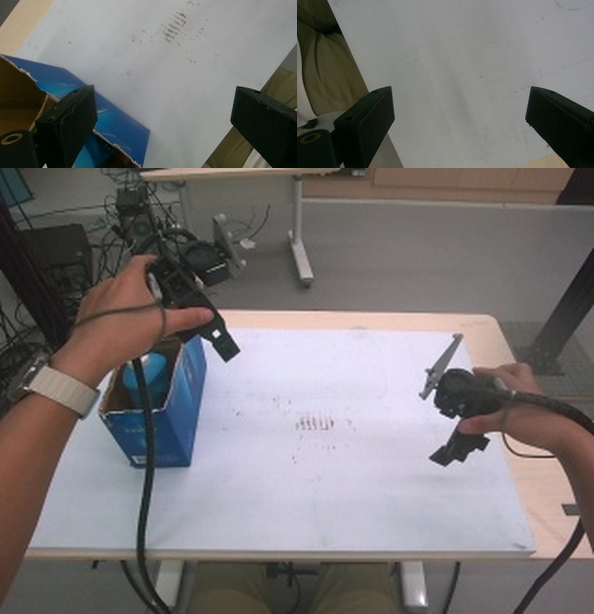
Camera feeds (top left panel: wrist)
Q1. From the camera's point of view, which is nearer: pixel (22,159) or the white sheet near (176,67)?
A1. pixel (22,159)

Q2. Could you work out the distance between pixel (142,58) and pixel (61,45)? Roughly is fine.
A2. approximately 19 cm

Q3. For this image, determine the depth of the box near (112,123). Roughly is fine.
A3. approximately 27 cm

